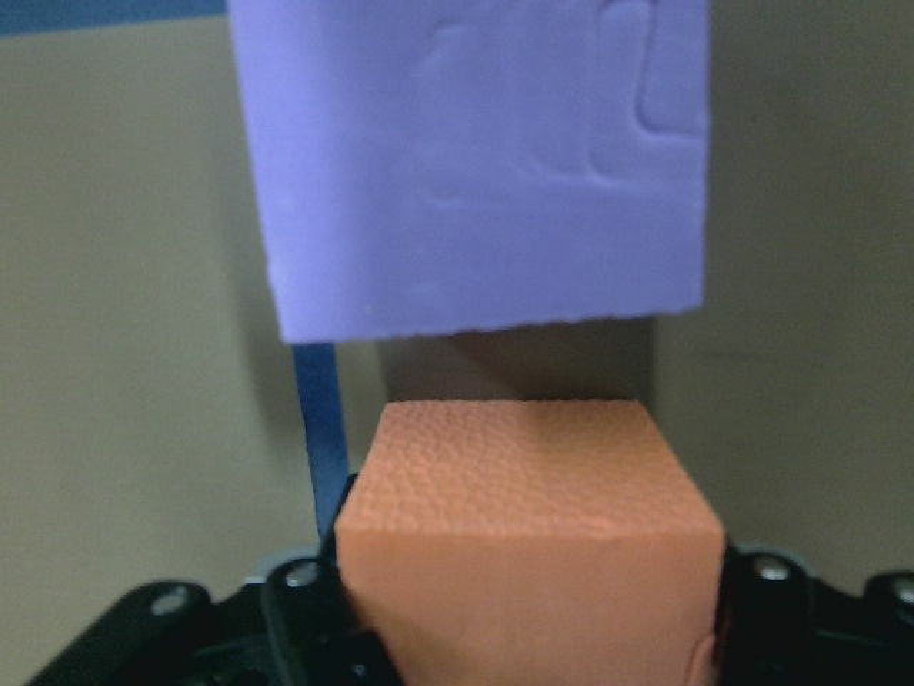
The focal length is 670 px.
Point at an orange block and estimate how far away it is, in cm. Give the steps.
Pixel: (531, 543)
Edge pixels: (337, 543), (723, 543)
Size in the image = 723 - 337 = 386 px
Real size: about 6.0 cm
Depth = focal length * real size / size in the image = 670 * 6.0 / 386 = 10.4 cm
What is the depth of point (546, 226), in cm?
8.2
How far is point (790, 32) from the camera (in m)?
0.13
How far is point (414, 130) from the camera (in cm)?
7.9
